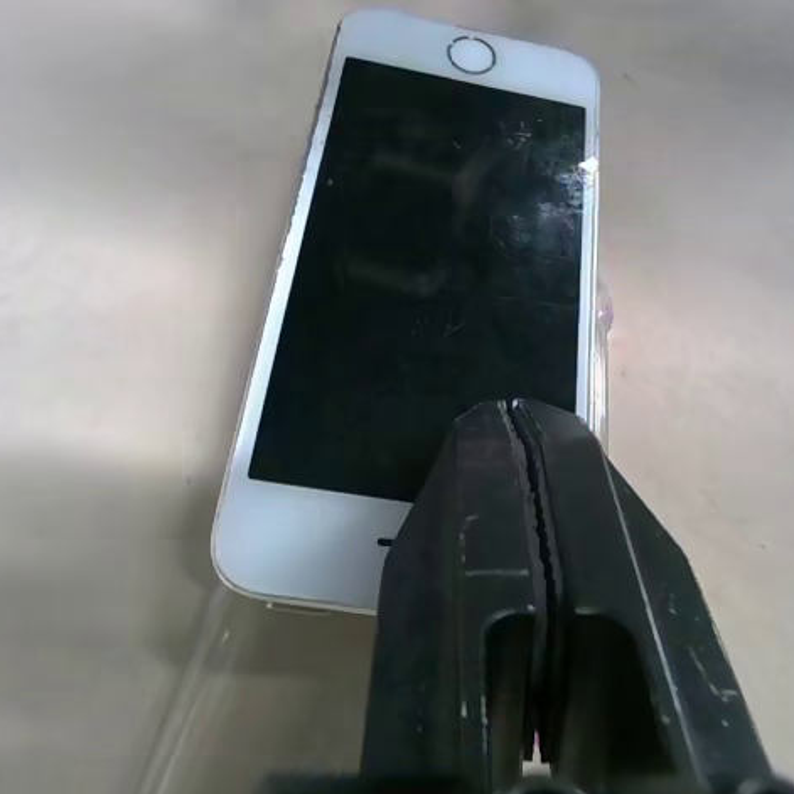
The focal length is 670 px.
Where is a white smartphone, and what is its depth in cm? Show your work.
Location: (435, 285)
Edges: (274, 290), (591, 368)
Apparent size = √((591 - 274)² + (368 - 290)²) = 326 px
Real size ≈ 5.2 cm
Distance = focal length · real size / apparent size = 670 · 5.2 / 326 = 10.7 cm
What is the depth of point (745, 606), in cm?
10.5
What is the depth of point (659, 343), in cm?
12.3
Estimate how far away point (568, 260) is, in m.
0.115
